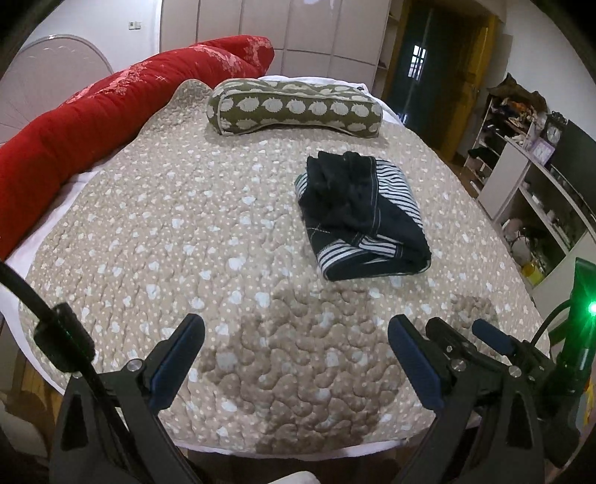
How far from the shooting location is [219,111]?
39.9cm

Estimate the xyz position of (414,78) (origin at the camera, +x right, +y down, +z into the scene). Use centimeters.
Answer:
(157.5, -230.4, 210.7)

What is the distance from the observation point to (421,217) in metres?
0.314

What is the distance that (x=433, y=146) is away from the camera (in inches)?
89.38

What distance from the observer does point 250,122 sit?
42.8 centimetres

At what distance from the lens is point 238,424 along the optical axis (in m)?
0.143

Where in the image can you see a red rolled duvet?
(93, 123)

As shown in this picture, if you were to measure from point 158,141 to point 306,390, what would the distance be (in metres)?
0.555

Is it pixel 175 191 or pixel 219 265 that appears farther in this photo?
pixel 175 191

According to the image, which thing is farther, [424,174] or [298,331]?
[424,174]

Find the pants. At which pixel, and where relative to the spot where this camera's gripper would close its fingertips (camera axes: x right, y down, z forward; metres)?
(358, 212), offset (0.063, -0.073, 0.093)

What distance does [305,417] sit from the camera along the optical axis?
0.150 m

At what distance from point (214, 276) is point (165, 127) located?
48.6 centimetres

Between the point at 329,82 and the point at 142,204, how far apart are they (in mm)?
1254

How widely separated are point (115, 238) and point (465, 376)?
1.127 ft

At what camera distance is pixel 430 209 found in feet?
1.083

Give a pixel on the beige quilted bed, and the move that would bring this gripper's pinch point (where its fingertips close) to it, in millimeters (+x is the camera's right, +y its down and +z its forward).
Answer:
(186, 223), offset (-134, -67, 126)

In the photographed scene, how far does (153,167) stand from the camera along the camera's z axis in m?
0.335

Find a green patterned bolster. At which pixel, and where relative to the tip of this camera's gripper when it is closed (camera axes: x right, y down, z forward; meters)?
(294, 108), offset (-0.003, -0.341, 0.296)

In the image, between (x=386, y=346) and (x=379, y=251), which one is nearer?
(x=386, y=346)

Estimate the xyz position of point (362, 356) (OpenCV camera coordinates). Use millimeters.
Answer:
(58, 93, 181)
